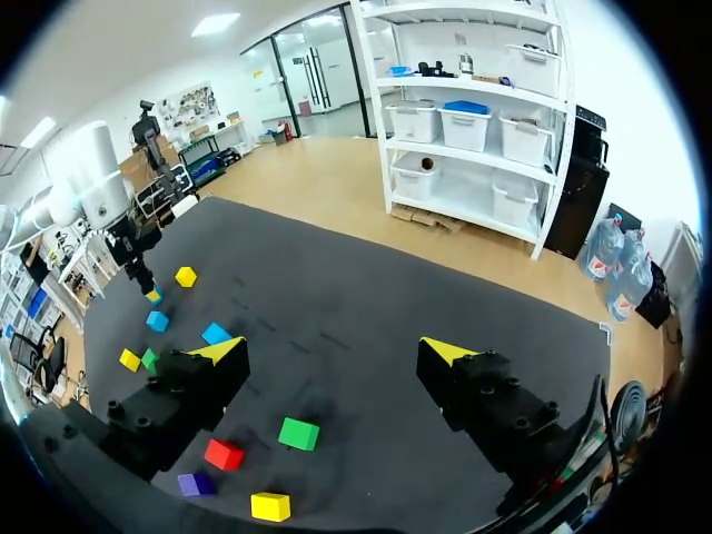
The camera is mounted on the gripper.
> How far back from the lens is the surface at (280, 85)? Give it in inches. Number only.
122.4
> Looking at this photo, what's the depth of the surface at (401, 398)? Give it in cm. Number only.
21.6
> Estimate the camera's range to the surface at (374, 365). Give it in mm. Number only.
253
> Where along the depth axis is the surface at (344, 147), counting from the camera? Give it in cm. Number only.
297.3
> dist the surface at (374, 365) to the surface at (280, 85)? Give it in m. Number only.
4.347
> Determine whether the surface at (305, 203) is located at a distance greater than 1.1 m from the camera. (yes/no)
yes
